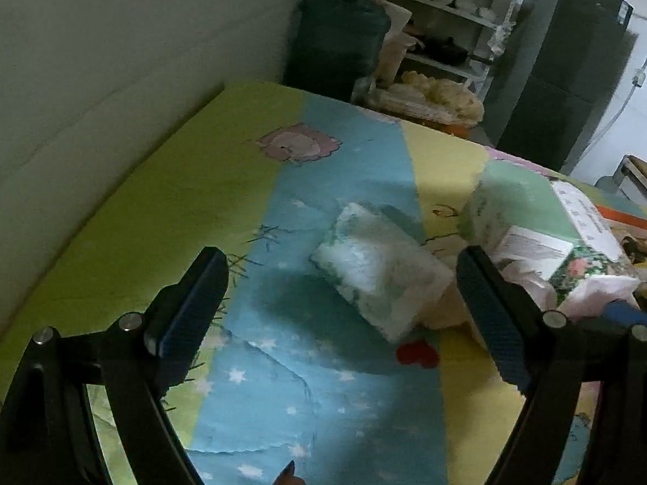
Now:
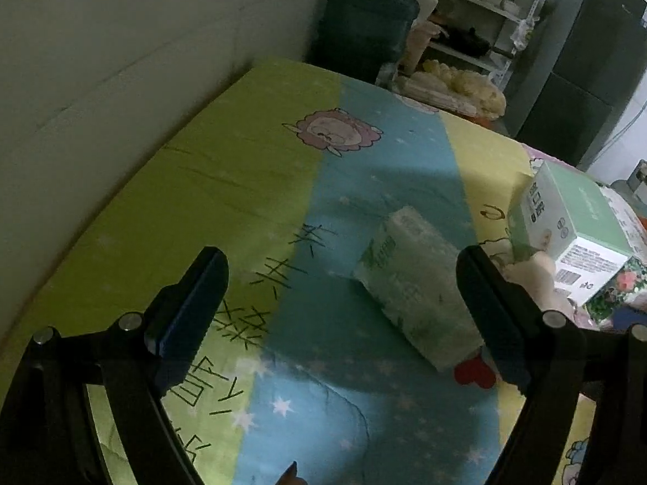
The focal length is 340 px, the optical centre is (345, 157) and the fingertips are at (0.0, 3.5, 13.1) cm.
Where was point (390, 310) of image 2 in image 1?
[341, 297]
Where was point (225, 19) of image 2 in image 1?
[197, 46]
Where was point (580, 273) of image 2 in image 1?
[524, 261]
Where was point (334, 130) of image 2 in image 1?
[295, 143]
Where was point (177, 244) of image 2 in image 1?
[151, 244]
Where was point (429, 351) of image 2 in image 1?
[379, 333]
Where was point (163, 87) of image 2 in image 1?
[138, 113]
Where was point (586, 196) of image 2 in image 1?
[530, 189]
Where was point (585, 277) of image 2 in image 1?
[531, 265]
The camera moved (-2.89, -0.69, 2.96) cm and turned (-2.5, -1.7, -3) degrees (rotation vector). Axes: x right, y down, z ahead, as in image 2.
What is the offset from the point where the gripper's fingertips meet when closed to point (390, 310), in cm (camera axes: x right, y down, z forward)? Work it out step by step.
Match in image 1: (341, 297)
Lens distortion: too large to triangulate
Depth ≈ 16.1 cm
Right of the camera ≈ 2.3 cm
Down from the camera ≈ 7.8 cm
From the fingertips = (right, down, depth) - fingertips = (2.3, 7.8, 16.1) - (0.0, 3.5, 13.1) = (2.3, 4.3, 3.0) cm
If I closed now, would that point be between the fingertips? no
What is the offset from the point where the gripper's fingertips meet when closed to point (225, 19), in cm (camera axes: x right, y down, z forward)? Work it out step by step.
Match in image 1: (197, 46)
Lens distortion: too large to triangulate
Depth ≈ 29.5 cm
Right of the camera ≈ -11.7 cm
Down from the camera ≈ -13.4 cm
From the fingertips = (right, down, depth) - fingertips = (-11.7, -13.4, 29.5) - (0.0, 3.5, 13.1) = (-11.7, -16.9, 16.4) cm
If I closed now, would that point be between the fingertips? no
